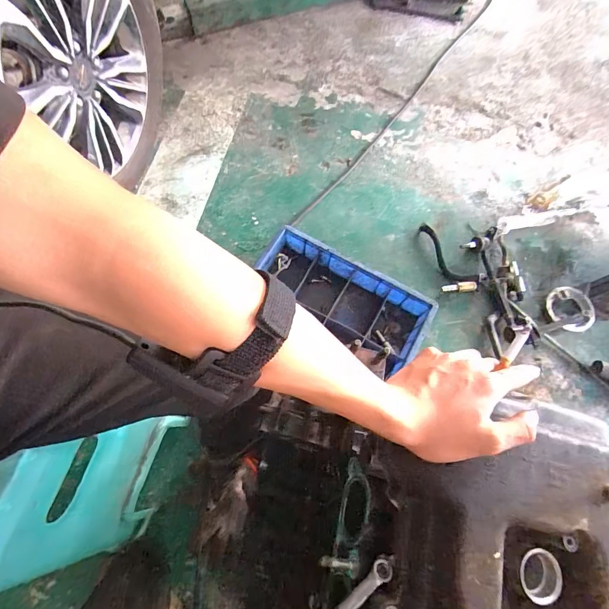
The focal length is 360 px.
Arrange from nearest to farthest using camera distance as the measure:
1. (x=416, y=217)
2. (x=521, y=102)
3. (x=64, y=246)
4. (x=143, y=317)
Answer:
(x=64, y=246)
(x=143, y=317)
(x=416, y=217)
(x=521, y=102)

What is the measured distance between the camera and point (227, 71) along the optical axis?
47.32 inches

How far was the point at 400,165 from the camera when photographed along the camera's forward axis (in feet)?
3.71

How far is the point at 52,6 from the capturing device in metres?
0.63

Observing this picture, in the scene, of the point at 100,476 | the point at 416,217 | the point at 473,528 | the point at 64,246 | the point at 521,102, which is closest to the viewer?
the point at 64,246

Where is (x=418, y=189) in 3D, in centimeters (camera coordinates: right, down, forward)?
(34.3, -35.1, 111.0)

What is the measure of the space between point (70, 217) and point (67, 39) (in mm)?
812

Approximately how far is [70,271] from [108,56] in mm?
892

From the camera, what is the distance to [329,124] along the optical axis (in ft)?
3.79

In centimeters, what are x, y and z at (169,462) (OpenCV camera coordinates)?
(-30.7, 36.0, 83.0)

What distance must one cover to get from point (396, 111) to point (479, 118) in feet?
0.93

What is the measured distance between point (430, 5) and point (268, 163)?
918 mm

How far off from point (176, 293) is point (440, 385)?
9.04 inches

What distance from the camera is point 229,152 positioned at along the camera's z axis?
1.08m

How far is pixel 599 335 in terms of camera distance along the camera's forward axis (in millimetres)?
986

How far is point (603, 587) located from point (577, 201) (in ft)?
3.74

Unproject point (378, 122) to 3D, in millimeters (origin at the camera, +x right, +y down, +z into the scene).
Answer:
(235, -585, 1164)

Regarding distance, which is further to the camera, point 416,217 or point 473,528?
point 416,217

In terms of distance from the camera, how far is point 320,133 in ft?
3.70

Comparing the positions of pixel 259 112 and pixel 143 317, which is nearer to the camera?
pixel 143 317

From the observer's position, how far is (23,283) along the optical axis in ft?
0.50

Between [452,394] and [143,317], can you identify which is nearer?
[143,317]

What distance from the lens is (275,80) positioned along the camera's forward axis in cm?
119.2
